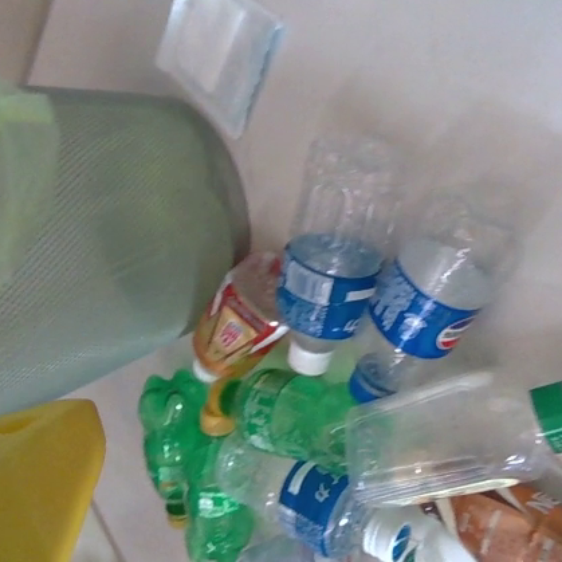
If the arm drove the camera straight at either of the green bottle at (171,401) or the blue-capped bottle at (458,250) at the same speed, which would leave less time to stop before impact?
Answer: The blue-capped bottle
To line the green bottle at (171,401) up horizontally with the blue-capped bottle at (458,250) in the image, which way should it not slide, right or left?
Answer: Left
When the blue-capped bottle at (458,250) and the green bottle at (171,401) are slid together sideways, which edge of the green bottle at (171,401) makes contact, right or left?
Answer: Right
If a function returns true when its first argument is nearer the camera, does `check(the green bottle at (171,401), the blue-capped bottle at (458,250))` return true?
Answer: No
